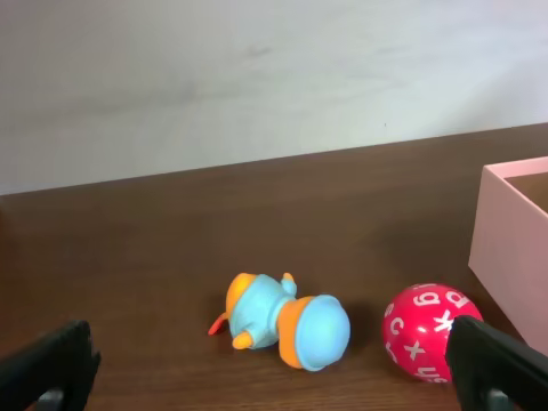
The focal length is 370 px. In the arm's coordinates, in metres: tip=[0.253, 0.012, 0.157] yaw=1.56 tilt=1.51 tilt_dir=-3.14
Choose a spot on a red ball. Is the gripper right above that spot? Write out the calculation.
Red ball: at (422, 309)
Where the gripper would land: below the image
Gap right in the image ≈ 0.079 m
Gap up in the image ≈ 0.109 m
Image right, in the arm's axes = (cos(yaw), sin(yaw)) = (cos(1.56), sin(1.56)) = (0.011, 1.000)
Image up, in the arm's axes = (-sin(yaw), cos(yaw)) = (-1.000, 0.011)
Move = gap right × image right + gap up × image up = 0.079 × (0.011, 1.000) + 0.109 × (-1.000, 0.011) = (-0.108, 0.080) m
New position = tip + move = (0.253, 0.012) + (-0.108, 0.080) = (0.145, 0.092) m
Distance to move = √((-0.108)² + 0.080²) = 0.134 m
Lined up (within 0.02 m)? 0.134 ≥ 0.02, so no
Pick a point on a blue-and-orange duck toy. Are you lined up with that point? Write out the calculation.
Blue-and-orange duck toy: at (270, 317)
Where the gripper would land: below the image
Gap right in the image ≈ -0.024 m
Gap up in the image ≈ 0.136 m
Image right, in the arm's axes = (cos(yaw), sin(yaw)) = (cos(1.56), sin(1.56)) = (0.011, 1.000)
Image up, in the arm's axes = (-sin(yaw), cos(yaw)) = (-1.000, 0.011)
Move = gap right × image right + gap up × image up = -0.024 × (0.011, 1.000) + 0.136 × (-1.000, 0.011) = (-0.136, -0.023) m
New position = tip + move = (0.253, 0.012) + (-0.136, -0.023) = (0.117, -0.011) m
Distance to move = √((-0.136)² + (-0.023)²) = 0.138 m
Lined up (within 0.02 m)? 0.138 ≥ 0.02, so no
